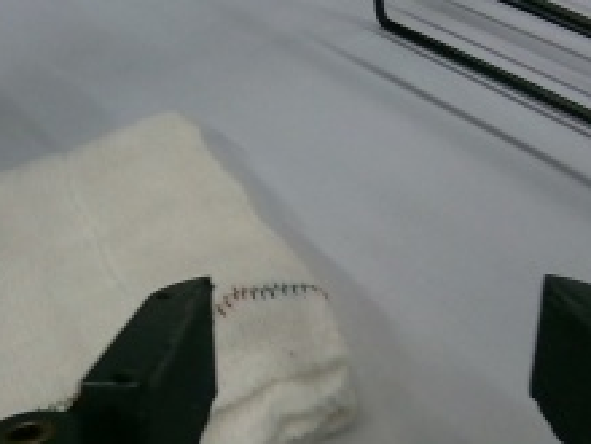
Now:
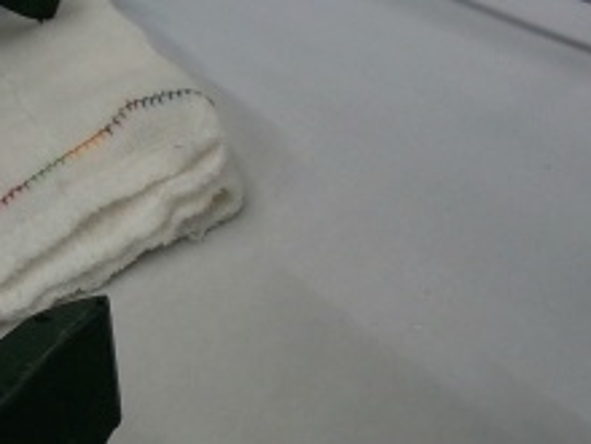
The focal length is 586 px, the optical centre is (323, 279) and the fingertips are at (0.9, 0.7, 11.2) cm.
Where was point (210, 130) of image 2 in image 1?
[334, 348]
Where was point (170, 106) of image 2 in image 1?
[283, 302]
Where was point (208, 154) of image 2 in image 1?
[328, 373]
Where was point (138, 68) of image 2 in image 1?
[243, 243]
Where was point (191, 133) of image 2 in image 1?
[309, 341]
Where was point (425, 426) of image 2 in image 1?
out of view
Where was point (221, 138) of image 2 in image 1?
[344, 357]
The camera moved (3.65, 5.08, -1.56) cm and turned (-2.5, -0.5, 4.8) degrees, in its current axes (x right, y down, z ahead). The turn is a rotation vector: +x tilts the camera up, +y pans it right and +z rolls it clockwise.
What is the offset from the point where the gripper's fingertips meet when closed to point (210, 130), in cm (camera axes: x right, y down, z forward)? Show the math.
Match in image 1: (334, 348)
Lens distortion: small
Without the rotation = (334, 348) rotated by (2.5, 0.5, -4.8) degrees = (344, 321)
Shift in y = 321 - 130 = 191 px
Pixels from centre = 321 - 279 = 42 px
Depth = (focal length * move down - pixels from centre * move ahead) / shift = (586 * 5.08 - 42 * (-1.56)) / 191 = (2976.88 - (-65.52)) / 191 = 3042.4 / 191 = 15.9 cm
Right of the camera = (x - centre x) * depth / focal length = (210 - 323) * 15.9 / 586 = -3.1 cm
Down from the camera = (y - centre y) * depth / focal length = (130 - 279) * 15.9 / 586 = -4.0 cm
From the fingertips = (right, down, depth) - fingertips = (-3.1, -4.0, 15.9) - (0.9, 0.7, 11.2) = (-4.0, -4.7, 4.7) cm
Between the fingers? no
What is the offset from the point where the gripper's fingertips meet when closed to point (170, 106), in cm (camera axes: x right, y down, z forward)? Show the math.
Match in image 1: (283, 302)
Lens distortion: small
Without the rotation = (283, 302) rotated by (2.5, 0.5, -4.8) degrees = (289, 279)
Shift in y = 279 - 106 = 173 px
Pixels from centre = 279 - 279 = 0 px
Depth = (focal length * move down - pixels from centre * move ahead) / shift = (586 * 5.08 - 0 * (-1.56)) / 173 = (2976.88 - 0) / 173 = 2976.88 / 173 = 17.2 cm
Right of the camera = (x - centre x) * depth / focal length = (170 - 323) * 17.2 / 586 = -4.5 cm
Down from the camera = (y - centre y) * depth / focal length = (106 - 279) * 17.2 / 586 = -5.1 cm
From the fingertips = (right, down, depth) - fingertips = (-4.5, -5.1, 17.2) - (0.9, 0.7, 11.2) = (-5.4, -5.8, 6.0) cm
Between the fingers? no
